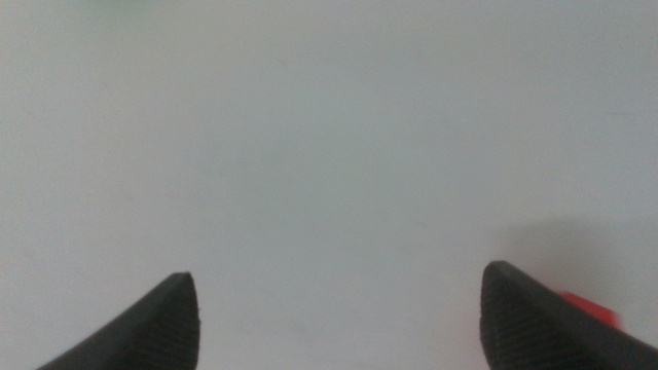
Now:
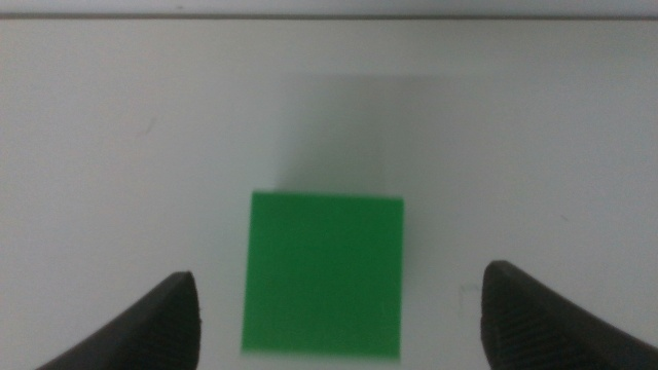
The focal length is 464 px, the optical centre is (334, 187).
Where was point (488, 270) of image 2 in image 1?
on the gripper
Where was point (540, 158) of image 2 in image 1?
out of view
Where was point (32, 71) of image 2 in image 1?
out of view
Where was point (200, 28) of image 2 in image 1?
out of view
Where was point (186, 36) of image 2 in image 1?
out of view
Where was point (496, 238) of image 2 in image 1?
out of view
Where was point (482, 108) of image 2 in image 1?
out of view
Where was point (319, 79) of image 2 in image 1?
out of view
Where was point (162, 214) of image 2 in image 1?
out of view
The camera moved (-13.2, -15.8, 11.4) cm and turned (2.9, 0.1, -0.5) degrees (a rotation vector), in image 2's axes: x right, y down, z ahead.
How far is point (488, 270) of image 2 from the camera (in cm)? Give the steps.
In image 1: it moves with the camera, so can't triangulate
Depth: about 11.4 cm
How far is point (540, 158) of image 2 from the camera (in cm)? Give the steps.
In image 1: out of view, so can't triangulate
Depth: about 20.4 cm
